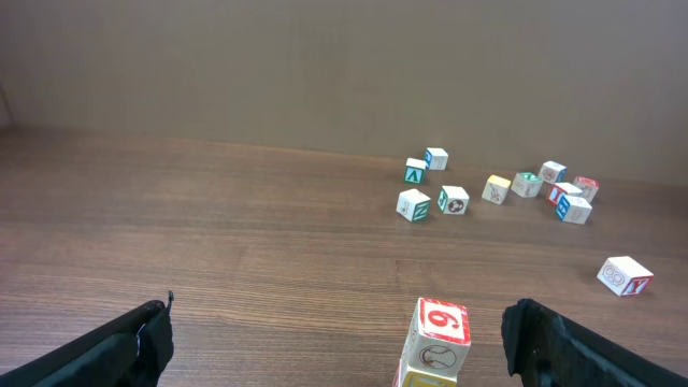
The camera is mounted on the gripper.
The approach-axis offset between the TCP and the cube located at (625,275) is 22.3 cm.
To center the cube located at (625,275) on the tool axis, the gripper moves 30.0 cm right and 16.9 cm down.
